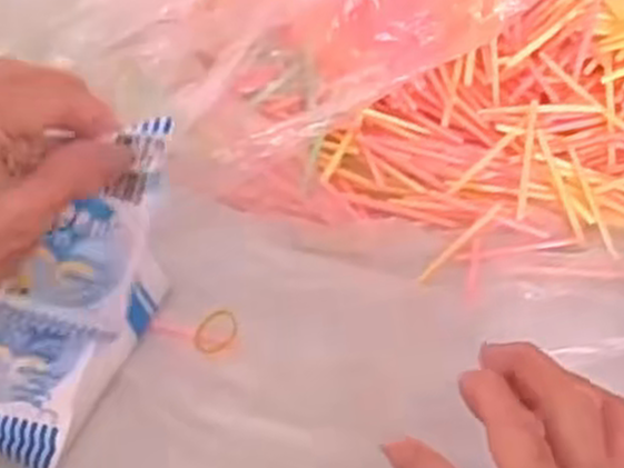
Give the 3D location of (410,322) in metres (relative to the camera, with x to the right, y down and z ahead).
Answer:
(0.045, 0.040, 0.397)

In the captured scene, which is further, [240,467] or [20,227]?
[240,467]

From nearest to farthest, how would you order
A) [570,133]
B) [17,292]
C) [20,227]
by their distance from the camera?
[20,227], [17,292], [570,133]

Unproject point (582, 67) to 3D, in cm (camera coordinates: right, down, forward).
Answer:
(14.2, -8.7, 46.1)

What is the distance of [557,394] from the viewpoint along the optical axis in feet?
0.993

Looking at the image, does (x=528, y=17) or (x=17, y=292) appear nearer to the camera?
(x=17, y=292)

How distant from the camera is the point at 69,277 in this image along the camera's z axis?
0.383 meters

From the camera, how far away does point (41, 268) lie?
15.01 inches

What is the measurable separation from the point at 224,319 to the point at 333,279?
2.14 inches

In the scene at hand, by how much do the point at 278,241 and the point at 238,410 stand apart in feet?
0.277

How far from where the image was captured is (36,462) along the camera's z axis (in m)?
0.384

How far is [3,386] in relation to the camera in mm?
389

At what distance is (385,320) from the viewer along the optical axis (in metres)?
0.401

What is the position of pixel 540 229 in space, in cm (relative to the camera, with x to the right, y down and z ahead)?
(11.4, -0.2, 43.6)

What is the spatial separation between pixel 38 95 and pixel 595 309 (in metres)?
0.257

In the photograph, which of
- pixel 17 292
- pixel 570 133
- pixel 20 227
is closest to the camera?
pixel 20 227

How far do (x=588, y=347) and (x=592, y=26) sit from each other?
17.2 cm

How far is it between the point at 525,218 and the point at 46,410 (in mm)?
242

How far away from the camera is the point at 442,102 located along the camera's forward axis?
47.1cm

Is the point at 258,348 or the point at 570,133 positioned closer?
the point at 258,348

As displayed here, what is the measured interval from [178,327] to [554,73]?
0.762ft

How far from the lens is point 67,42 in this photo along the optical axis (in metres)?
0.410

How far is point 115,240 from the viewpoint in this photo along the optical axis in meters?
0.375
